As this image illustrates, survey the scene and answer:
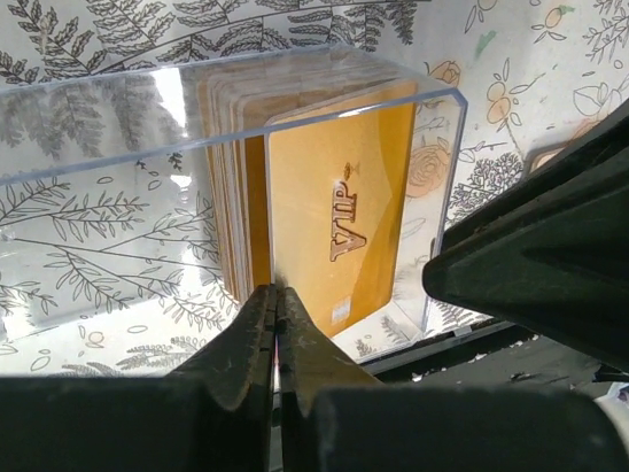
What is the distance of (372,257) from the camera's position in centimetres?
17.5

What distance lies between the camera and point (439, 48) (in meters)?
0.196

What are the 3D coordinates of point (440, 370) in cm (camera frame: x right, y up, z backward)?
(8.1, -8.7, -32.6)

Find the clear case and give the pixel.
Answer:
(23, 124)

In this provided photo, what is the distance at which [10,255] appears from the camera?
6.39 inches

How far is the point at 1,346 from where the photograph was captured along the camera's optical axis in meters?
0.179

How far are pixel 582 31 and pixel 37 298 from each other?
25.3cm

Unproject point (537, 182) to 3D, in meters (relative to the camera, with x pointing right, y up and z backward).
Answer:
(0.067, 0.016, -0.152)

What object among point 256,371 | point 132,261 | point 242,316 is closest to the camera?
point 256,371

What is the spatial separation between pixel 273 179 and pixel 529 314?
0.277ft

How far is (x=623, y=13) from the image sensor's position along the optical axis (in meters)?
0.230

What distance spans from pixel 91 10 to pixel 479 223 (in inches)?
5.32

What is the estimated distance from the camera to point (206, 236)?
193 mm

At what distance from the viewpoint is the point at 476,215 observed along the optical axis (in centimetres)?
16.6

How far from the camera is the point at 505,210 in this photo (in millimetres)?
159

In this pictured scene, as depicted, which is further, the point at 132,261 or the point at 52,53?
the point at 132,261

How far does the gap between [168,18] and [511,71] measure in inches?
5.84
